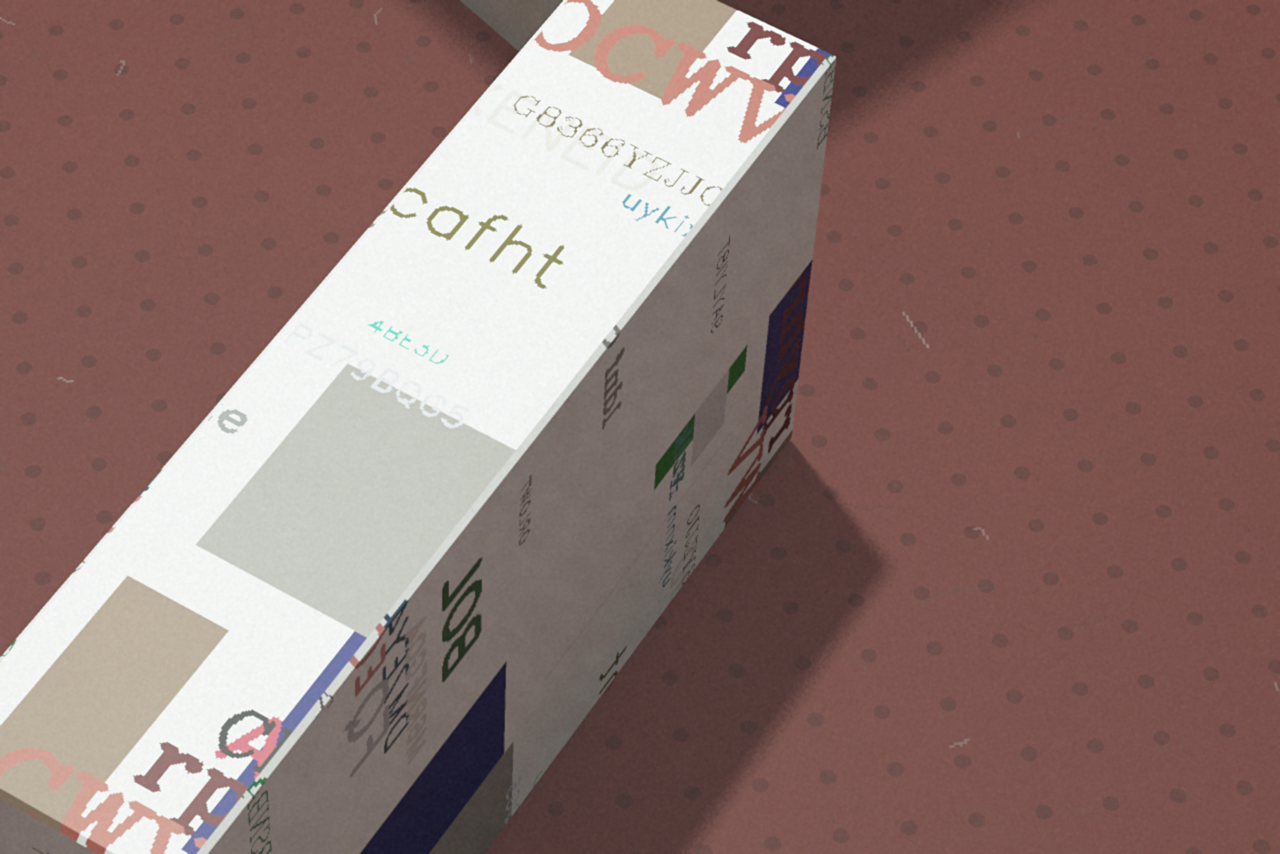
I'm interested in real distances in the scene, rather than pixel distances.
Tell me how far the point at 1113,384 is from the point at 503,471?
0.522 feet

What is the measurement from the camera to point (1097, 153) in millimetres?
673

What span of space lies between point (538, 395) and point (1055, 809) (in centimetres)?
12.1

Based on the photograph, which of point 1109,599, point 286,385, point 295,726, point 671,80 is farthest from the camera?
point 1109,599

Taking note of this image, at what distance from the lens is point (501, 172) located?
54.6cm

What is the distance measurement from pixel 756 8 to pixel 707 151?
145mm

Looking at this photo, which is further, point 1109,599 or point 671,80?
point 1109,599

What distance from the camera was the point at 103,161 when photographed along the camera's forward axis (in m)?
0.663

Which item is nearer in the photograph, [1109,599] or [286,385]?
[286,385]

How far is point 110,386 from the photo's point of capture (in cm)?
63.5

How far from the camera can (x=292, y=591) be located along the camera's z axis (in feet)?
1.650

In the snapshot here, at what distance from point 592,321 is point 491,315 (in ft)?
0.044

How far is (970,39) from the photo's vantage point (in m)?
0.688

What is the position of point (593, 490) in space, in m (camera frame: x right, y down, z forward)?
(-0.006, 0.009, 0.553)

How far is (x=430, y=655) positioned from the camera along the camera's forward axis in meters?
0.522

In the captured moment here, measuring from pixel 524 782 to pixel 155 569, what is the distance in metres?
0.100

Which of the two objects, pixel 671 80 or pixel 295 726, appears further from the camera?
pixel 671 80

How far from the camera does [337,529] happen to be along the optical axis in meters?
0.509

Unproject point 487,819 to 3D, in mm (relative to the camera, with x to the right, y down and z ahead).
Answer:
(-22, 57, 579)

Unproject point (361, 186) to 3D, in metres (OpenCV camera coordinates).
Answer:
(-0.046, -0.040, 0.662)

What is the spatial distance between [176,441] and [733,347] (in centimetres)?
10.0

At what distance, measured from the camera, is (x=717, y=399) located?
0.587 metres

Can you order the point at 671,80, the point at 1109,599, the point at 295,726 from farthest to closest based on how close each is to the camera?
the point at 1109,599 > the point at 671,80 > the point at 295,726
